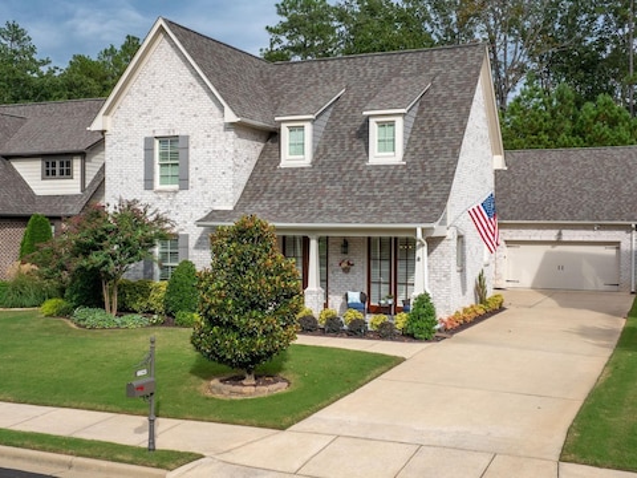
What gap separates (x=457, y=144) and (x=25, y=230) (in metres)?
15.6

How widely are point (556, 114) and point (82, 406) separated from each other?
115 feet

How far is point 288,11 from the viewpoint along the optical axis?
49.1 m

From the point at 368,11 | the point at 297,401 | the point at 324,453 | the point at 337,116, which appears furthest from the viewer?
the point at 368,11

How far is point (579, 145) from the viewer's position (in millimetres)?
37467

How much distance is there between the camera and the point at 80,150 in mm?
26436

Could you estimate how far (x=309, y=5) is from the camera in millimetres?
48602

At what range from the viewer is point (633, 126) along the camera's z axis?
124 feet

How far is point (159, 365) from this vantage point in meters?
14.0

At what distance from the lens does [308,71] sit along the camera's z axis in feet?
77.3

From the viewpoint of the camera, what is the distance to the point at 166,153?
2148 centimetres

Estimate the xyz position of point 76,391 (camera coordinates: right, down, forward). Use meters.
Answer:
(-4.24, 2.66, 12.45)

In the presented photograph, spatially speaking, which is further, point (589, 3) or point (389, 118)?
point (589, 3)

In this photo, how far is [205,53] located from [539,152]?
55.4 feet

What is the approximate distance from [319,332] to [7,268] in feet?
45.6

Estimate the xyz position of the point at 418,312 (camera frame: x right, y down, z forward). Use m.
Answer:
(2.40, 1.76, 16.78)

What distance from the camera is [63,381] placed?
13.1 m

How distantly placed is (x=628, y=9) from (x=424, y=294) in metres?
38.7

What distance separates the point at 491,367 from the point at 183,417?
6173mm

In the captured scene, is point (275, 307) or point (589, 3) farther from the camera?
point (589, 3)

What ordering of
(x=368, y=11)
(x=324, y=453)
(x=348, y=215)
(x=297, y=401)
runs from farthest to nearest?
(x=368, y=11) > (x=348, y=215) > (x=297, y=401) > (x=324, y=453)

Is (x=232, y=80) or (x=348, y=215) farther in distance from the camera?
(x=232, y=80)

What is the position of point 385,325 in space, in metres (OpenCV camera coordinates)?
(1.63, 2.11, 17.08)
